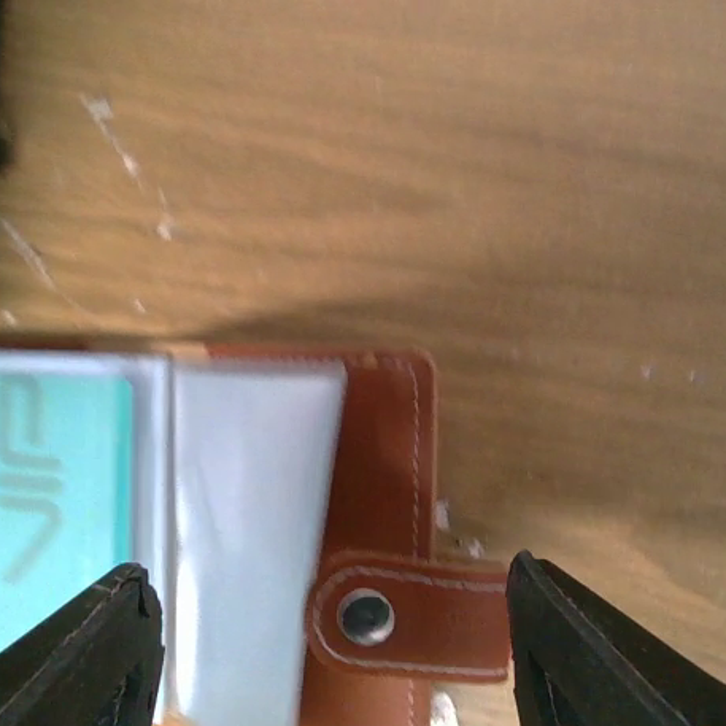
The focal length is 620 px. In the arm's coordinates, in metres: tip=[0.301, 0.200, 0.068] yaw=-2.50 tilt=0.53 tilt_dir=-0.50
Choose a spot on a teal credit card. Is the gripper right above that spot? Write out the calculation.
Teal credit card: pixel (45, 477)
Spot straight below the gripper: (360, 562)
Offset right in the image ≈ -0.089 m
Offset up in the image ≈ 0.011 m
Image right, in the arm's axes = (cos(yaw), sin(yaw)) = (cos(-2.50), sin(-2.50)) = (-0.801, -0.598)
Image up, in the arm's axes = (-sin(yaw), cos(yaw)) = (0.598, -0.801)
Move = offset right · image right + offset up · image up = -0.089 · (-0.801, -0.598) + 0.011 · (0.598, -0.801) = (0.078, 0.044) m
New position = tip + move = (0.301, 0.200) + (0.078, 0.044) = (0.379, 0.244) m
Length of the move = √(0.078² + 0.044²) = 0.090 m
Lined up (within 0.02 m)? 0.090 ≥ 0.02, so no
